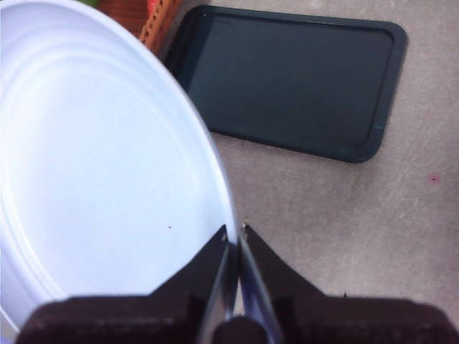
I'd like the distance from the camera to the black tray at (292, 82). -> around 36.0 centimeters
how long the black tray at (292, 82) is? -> around 26.8 centimeters
